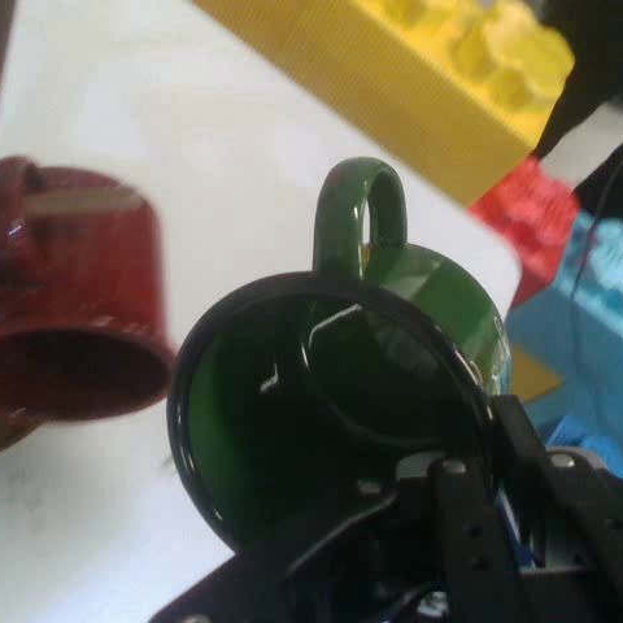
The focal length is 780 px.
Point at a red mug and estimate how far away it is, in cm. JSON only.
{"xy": [79, 299], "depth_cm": 31.2}
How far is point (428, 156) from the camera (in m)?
0.964
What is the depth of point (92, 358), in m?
0.398
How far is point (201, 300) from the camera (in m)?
0.492
